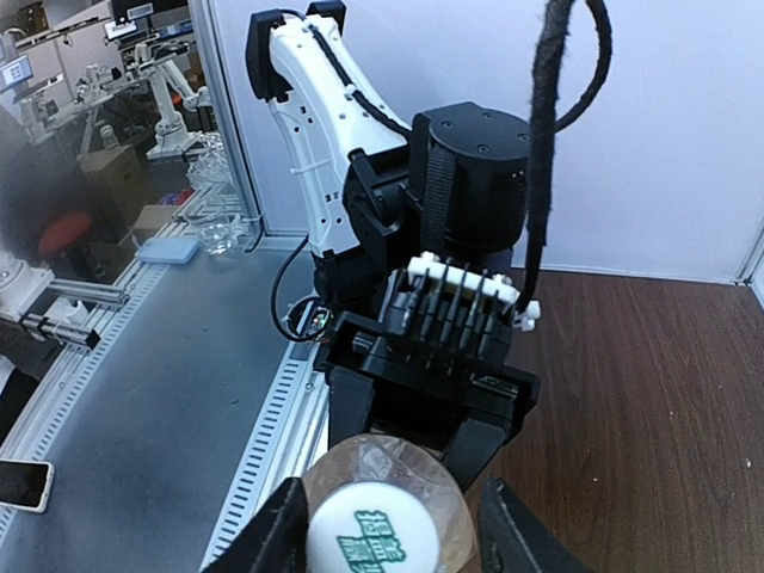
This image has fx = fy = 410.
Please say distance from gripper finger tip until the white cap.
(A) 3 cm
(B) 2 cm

B

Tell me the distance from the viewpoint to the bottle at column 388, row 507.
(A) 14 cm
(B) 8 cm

B

